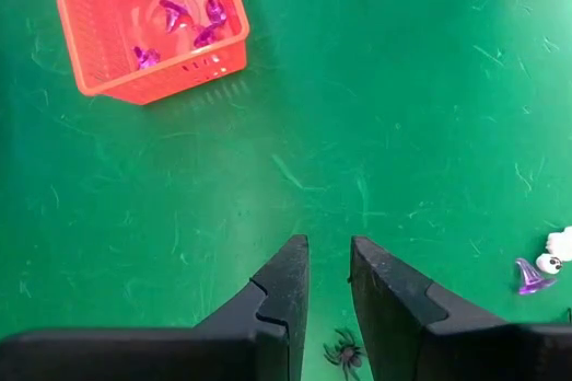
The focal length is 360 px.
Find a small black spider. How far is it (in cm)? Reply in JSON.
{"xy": [345, 356], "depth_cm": 23.7}
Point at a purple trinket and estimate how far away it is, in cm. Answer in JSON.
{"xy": [537, 283], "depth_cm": 23.3}
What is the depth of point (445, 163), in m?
0.251
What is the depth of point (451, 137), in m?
0.254
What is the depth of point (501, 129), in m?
0.252
